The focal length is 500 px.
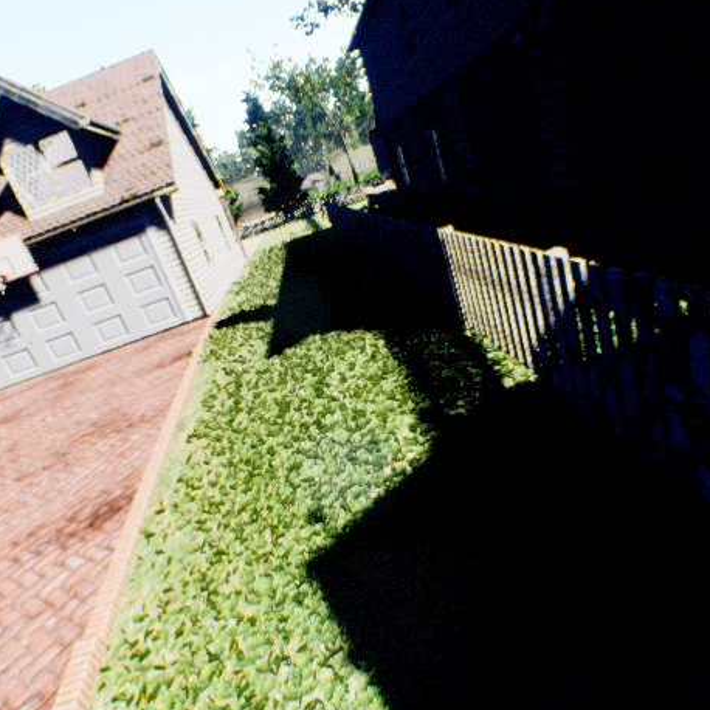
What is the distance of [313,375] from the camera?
6.92 m

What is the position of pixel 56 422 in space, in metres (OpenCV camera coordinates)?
(-5.77, 1.31, 9.08)

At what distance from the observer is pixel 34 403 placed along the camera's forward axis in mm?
11039

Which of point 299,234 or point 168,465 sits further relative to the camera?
point 299,234

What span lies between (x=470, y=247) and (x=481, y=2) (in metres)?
7.36

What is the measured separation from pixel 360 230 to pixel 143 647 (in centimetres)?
1270

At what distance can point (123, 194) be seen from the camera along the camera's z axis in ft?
41.5

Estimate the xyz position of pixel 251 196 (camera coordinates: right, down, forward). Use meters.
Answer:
(-14.46, -21.72, 68.47)

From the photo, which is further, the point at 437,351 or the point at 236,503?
the point at 437,351

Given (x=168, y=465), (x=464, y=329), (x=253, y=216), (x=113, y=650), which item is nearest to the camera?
(x=113, y=650)

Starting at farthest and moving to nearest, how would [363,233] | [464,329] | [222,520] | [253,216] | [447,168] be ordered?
[253,216], [447,168], [363,233], [464,329], [222,520]

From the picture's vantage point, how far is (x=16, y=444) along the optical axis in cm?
861

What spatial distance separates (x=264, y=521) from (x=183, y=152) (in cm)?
1695

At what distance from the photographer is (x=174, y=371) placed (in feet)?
32.1

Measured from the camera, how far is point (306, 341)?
26.7ft

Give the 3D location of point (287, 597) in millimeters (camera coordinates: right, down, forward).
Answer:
(-513, 1816, 3590)

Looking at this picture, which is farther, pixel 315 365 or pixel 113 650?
pixel 315 365

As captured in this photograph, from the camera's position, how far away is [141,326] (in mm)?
13803

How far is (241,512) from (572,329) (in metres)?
3.27

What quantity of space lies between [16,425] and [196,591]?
8.22 m

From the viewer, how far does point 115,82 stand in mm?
15627

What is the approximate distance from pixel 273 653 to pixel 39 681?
1.91 meters

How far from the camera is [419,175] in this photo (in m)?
18.7
